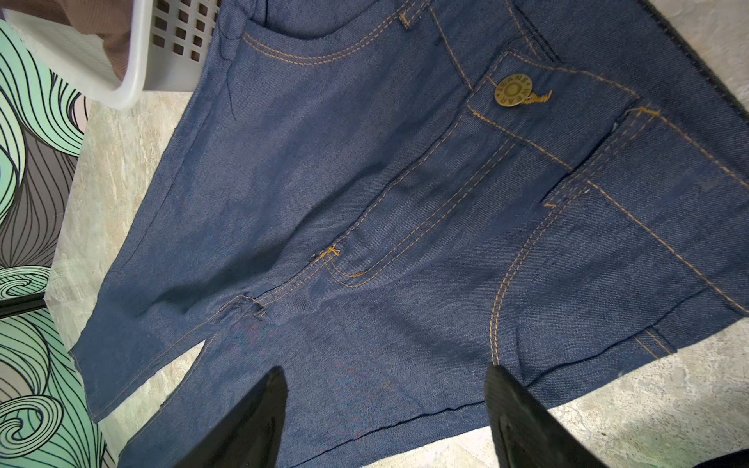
[request] The white basket at column 173, row 25 lands on which side, right or left, if the image is flipped top-to-bottom?
A. right
B. left
[reply] B
[request] If a right-to-left scan line sweeps across the photo, does it pass the gripper after or before the brass button at column 513, row 90?
A. before
B. after
[reply] B
[request] If the brass button at column 513, row 90 were shoved to the right across the picture, would it head toward the middle or the edge?
A. the middle
B. the edge
[reply] B
